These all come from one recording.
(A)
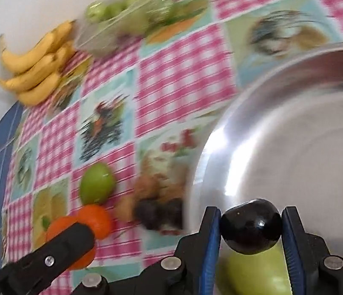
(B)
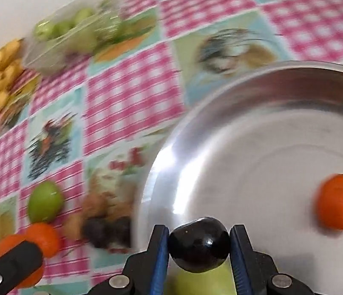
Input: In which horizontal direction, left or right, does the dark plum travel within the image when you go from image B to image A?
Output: Right
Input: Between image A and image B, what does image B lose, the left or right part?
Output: Left
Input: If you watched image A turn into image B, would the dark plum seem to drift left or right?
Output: Left
